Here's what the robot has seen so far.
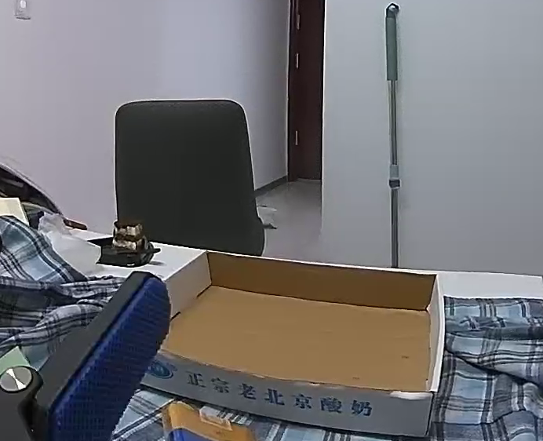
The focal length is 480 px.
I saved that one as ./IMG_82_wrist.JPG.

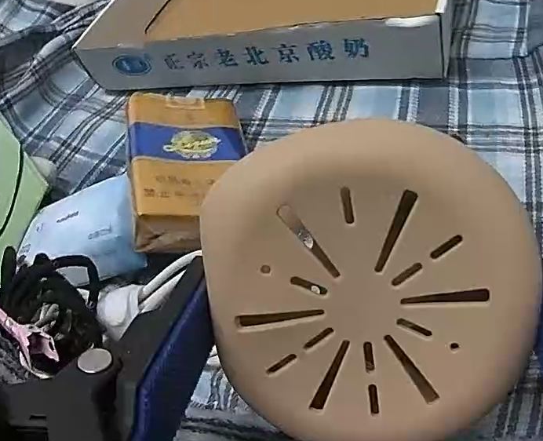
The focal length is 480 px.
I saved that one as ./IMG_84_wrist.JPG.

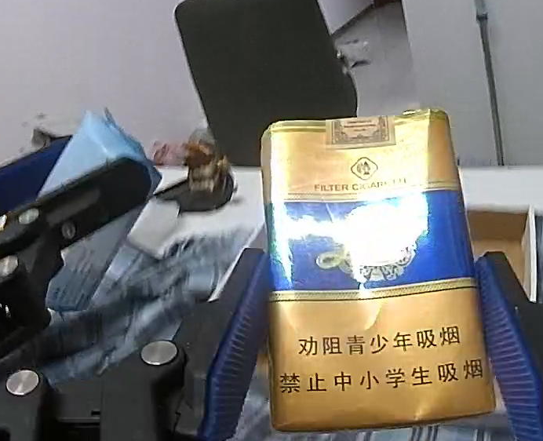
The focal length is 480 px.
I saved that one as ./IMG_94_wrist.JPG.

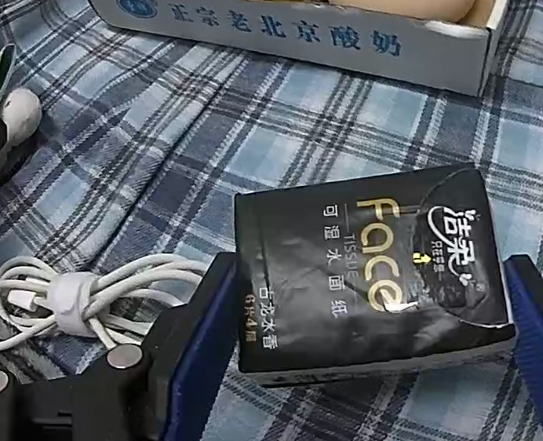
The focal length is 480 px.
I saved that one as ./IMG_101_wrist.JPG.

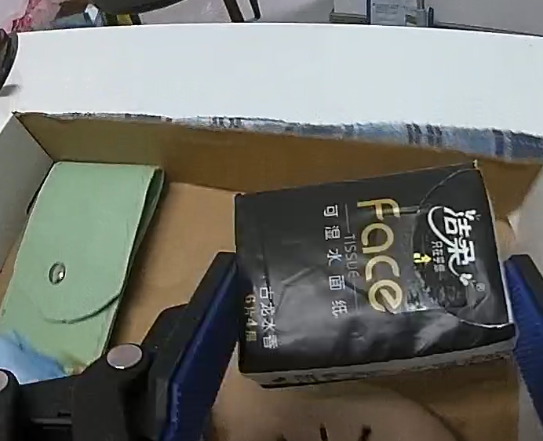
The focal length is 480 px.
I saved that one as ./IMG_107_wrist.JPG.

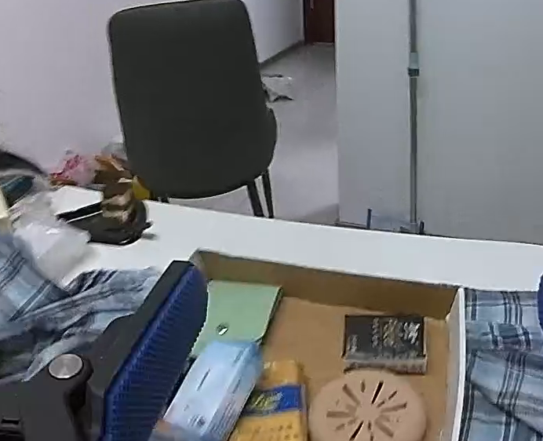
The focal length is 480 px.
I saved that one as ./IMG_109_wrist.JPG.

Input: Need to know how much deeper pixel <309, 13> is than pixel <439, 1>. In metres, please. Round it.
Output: About 2.8m
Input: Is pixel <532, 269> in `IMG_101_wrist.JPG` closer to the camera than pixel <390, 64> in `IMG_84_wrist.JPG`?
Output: Yes
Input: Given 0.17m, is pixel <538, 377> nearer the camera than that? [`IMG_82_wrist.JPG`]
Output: No
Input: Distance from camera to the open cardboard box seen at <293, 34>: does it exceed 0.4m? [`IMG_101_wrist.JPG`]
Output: No
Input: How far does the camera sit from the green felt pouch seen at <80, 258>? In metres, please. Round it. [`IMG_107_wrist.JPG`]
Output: About 0.2m
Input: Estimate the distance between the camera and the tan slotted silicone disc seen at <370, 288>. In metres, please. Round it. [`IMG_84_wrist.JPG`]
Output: About 0.1m
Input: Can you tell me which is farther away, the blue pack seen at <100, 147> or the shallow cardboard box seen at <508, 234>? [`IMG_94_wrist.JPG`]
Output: The shallow cardboard box
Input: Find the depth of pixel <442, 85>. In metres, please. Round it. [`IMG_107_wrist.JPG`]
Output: About 0.2m
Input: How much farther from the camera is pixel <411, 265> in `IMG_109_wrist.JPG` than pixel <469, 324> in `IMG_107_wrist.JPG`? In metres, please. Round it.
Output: 0.4m
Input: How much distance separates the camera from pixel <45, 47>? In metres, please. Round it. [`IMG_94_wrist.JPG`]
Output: About 1.7m
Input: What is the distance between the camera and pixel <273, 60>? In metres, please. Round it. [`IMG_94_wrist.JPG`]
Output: About 1.2m
